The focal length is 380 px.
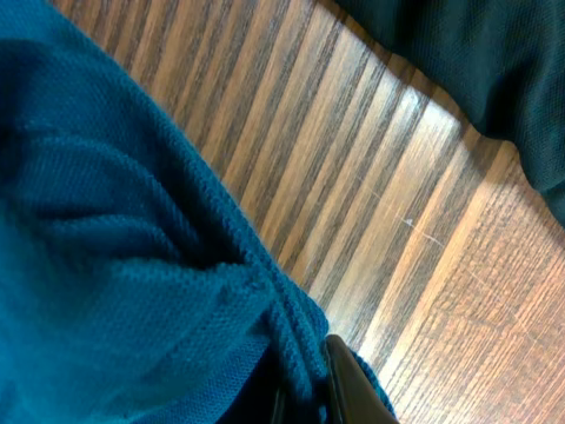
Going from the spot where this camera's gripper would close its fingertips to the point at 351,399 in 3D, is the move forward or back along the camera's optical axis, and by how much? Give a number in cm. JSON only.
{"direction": "back", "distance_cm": 3.4}

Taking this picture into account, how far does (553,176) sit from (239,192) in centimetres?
9.7

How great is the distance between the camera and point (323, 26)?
0.334 feet

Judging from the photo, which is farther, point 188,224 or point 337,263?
point 337,263

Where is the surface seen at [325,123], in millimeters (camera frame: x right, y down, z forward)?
(13, -26, 111)

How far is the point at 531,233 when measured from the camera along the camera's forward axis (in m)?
0.14

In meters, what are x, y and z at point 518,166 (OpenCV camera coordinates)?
(0.082, -0.016, 0.126)

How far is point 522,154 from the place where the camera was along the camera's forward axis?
0.11 metres

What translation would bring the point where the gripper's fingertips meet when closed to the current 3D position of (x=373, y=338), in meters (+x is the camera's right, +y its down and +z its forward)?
(0.027, 0.013, 0.045)

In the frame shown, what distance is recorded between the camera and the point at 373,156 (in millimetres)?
116

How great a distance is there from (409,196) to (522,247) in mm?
55

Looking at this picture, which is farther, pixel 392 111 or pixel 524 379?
pixel 524 379

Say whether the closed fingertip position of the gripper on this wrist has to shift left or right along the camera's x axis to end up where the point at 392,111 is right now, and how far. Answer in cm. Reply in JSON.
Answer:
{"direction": "right", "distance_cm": 2.6}

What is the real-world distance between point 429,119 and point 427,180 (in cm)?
2.0

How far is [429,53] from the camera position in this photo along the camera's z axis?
100 mm

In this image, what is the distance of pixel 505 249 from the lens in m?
0.14

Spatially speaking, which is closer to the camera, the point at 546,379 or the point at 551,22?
the point at 551,22

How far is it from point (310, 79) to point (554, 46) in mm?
71

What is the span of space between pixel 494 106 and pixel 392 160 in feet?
0.11

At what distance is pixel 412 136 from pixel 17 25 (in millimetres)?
104

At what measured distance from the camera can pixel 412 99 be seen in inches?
4.42

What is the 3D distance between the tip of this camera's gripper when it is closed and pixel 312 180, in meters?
0.05

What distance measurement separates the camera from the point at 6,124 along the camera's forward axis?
8.9 centimetres

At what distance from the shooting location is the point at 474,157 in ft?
0.40

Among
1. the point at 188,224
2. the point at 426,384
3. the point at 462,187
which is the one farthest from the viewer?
the point at 426,384

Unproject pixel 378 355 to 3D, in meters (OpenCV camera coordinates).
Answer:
(0.037, 0.054, 0.143)

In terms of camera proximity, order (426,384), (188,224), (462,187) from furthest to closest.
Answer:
(426,384) → (462,187) → (188,224)
